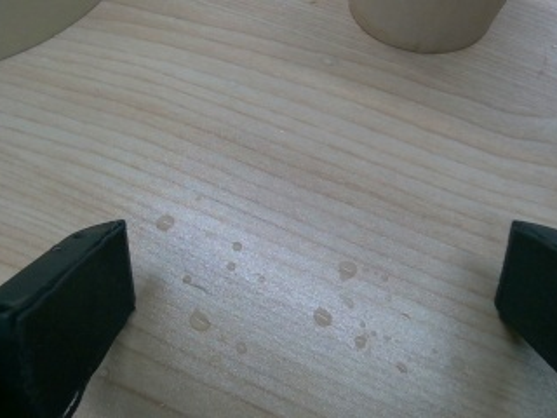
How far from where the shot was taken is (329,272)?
10.2 cm

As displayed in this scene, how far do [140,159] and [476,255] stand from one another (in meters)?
0.10

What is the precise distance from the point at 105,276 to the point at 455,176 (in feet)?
0.32

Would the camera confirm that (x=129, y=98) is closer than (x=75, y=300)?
No

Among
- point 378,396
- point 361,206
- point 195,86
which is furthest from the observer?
point 195,86

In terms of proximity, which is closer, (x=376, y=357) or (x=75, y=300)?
(x=75, y=300)

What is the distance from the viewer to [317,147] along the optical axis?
0.12m

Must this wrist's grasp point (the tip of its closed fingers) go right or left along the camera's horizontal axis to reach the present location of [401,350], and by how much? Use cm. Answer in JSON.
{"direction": "right", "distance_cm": 2.1}

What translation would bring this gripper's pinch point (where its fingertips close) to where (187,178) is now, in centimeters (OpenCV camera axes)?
(-3.7, -1.6, 0.2)

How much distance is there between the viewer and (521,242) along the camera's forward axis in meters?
0.08

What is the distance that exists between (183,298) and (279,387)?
0.108ft

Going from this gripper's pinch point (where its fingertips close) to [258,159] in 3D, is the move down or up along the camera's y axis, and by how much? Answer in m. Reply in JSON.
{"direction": "up", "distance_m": 0.022}

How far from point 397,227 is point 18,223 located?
0.11 metres

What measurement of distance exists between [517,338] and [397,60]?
97 mm

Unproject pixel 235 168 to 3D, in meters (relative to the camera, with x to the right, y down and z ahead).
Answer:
(-0.013, -0.013, 0.116)

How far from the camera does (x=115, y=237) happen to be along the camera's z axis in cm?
7.7

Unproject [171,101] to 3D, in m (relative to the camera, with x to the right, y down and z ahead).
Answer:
(-0.036, -0.036, 0.127)

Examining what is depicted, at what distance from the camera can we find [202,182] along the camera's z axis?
0.374 feet

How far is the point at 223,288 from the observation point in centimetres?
10.0

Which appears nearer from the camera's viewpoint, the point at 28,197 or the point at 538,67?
the point at 28,197

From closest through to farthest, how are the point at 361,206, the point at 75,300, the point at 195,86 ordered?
the point at 75,300, the point at 361,206, the point at 195,86

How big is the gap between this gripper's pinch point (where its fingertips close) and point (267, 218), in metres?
0.01

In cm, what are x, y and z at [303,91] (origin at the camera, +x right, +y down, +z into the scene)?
(0.9, -4.0, 12.9)

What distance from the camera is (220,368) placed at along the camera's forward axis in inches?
3.63

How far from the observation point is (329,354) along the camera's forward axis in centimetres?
9.3

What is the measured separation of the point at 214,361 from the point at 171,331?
13mm

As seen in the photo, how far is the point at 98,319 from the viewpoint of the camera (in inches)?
2.80
